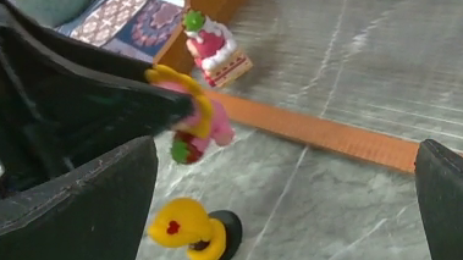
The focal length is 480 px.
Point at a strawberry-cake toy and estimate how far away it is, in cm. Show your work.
Pixel: (214, 50)
Edge pixels: (188, 11), (233, 79)
Apparent size = sqrt((233 - 188)**2 + (79 - 11)**2) = 82 px
True size ~ 7.4 cm
Depth = focal length * true size / apparent size = 480 * 7.4 / 82 = 43.3 cm
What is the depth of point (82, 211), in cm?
10.2
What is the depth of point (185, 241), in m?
0.32
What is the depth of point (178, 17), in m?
0.58
